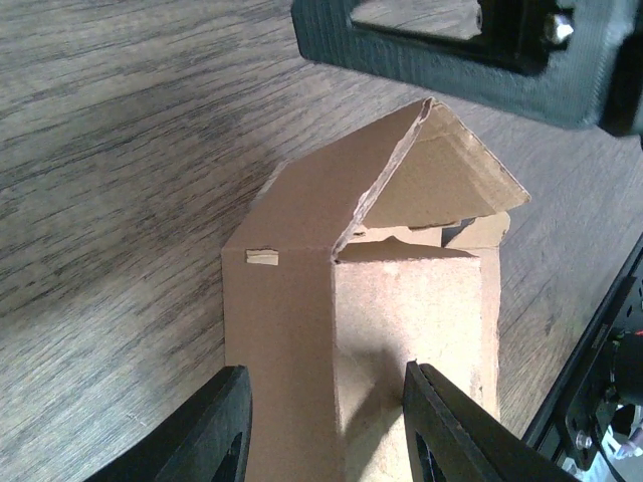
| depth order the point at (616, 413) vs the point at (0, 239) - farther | point at (616, 413) |
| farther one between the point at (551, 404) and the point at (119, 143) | point at (551, 404) |
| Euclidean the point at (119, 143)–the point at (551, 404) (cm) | 35.8 |
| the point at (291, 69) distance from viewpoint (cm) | 18.8 |
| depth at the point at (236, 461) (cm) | 8.1 |
